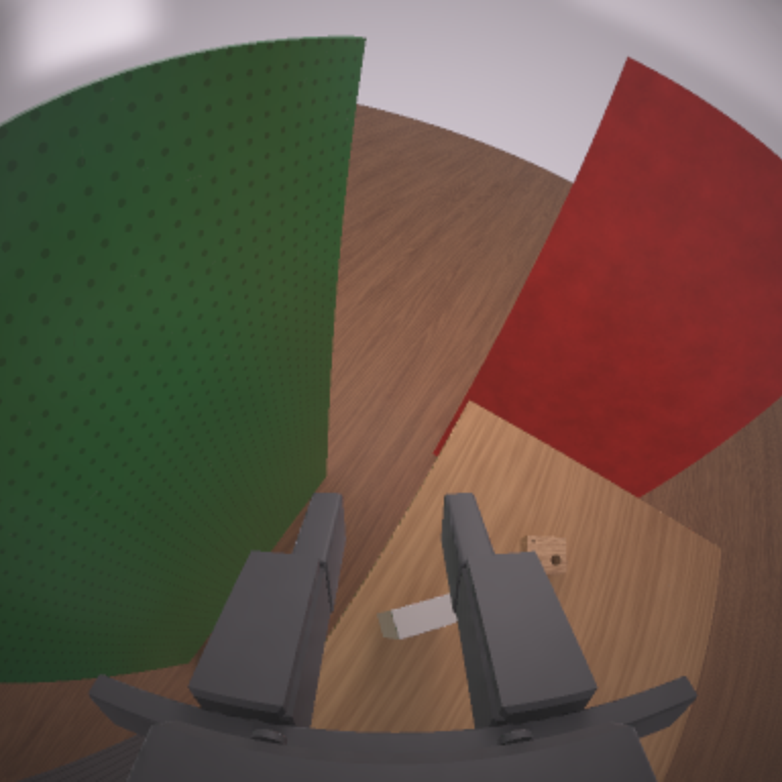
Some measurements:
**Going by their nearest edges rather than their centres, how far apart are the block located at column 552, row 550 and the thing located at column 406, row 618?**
~13 cm

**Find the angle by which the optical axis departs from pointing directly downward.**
~36 deg

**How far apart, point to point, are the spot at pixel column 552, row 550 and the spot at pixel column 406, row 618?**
~27 cm

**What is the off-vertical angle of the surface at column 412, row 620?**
~90 deg

